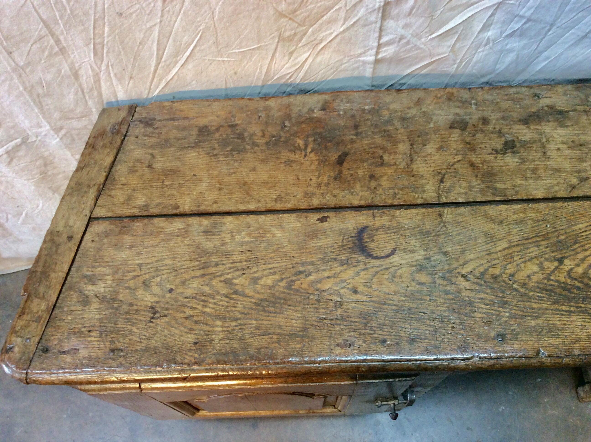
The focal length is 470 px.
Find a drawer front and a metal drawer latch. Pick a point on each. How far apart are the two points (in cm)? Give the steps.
Drawer front: pixel (281, 397), depth ≈ 85.3 cm
Metal drawer latch: pixel (397, 402), depth ≈ 86.0 cm
Gap in the image plane ≈ 21.4 cm
Depth gap = 86.0 - 85.3 = 0.7 cm
Distance = √(gap in the image plane² + depth gap²) = √(21.4² + 0.7²) = 21.4 cm
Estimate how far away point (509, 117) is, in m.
0.731
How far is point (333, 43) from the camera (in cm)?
78.8
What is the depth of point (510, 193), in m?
0.674
